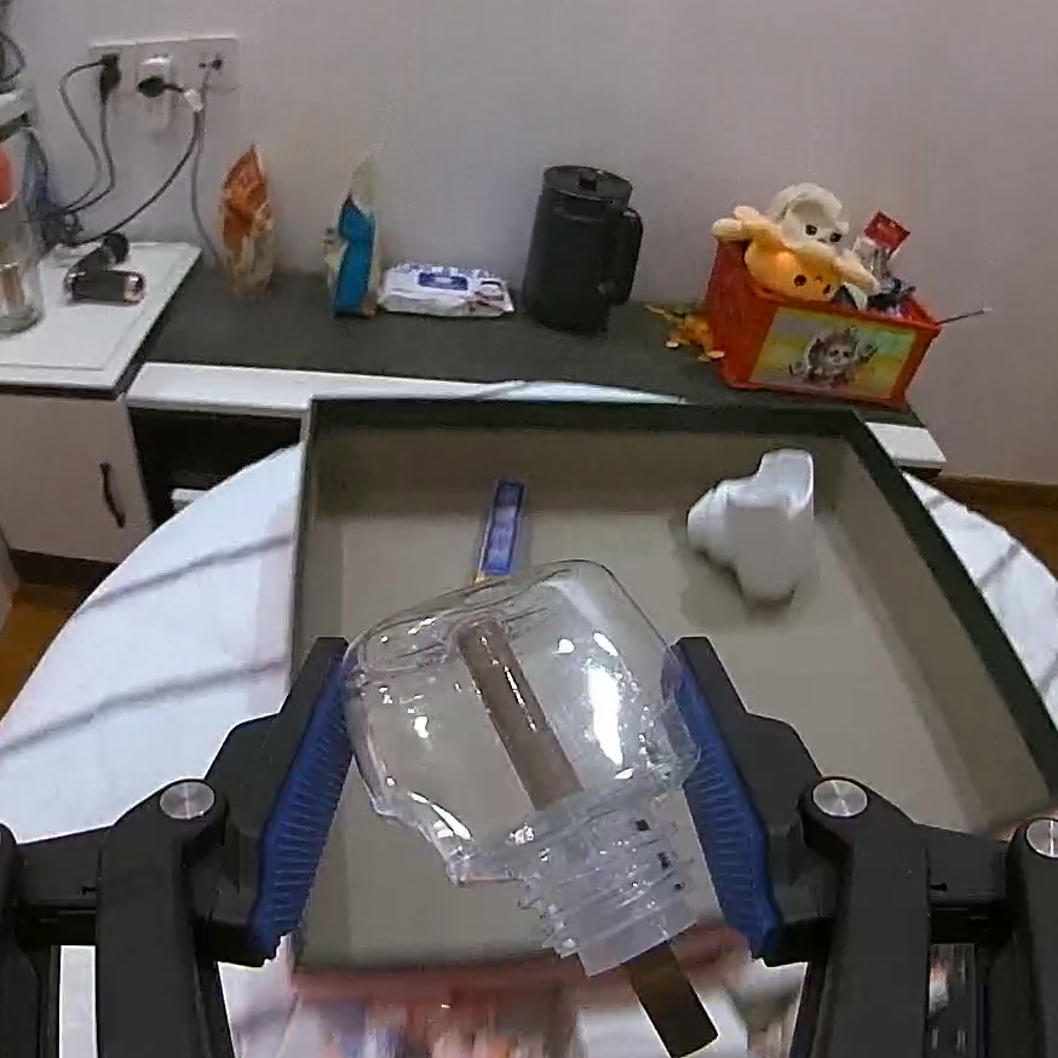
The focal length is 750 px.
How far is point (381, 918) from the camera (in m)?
0.203
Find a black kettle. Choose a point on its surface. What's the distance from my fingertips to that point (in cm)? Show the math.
Where the fingertips would meet: pixel (503, 657), depth ≈ 13.1 cm
Black kettle: pixel (586, 237), depth ≈ 98.9 cm
Forward = object depth − fingertip depth = 98.9 − 13.1 = 85.8 cm
Right of the fingertips ≈ 11.2 cm
Down from the fingertips ≈ -34.3 cm
Straight-line distance = √(forward² + right² + down²) = √(85.8² + 11.2² + (-34.3)²) = 93.1 cm
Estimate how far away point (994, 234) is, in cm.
112.7
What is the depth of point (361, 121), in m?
1.007
